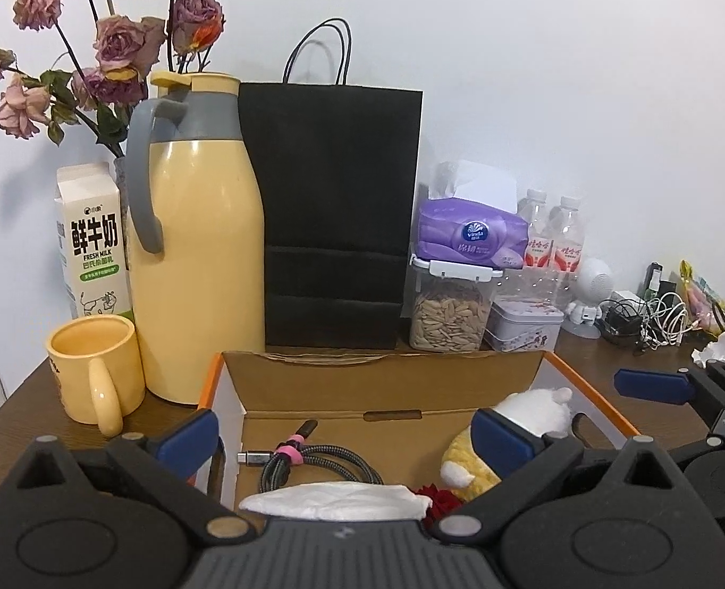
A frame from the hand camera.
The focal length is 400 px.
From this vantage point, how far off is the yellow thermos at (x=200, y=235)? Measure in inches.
12.3

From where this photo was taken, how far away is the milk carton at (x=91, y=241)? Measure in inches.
14.6

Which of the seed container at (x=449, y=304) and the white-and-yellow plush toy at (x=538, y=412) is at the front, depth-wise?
white-and-yellow plush toy

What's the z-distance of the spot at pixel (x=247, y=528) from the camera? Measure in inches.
2.2

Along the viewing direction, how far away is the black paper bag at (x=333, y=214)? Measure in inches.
18.2

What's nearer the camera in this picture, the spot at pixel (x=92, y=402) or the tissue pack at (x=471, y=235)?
spot at pixel (x=92, y=402)

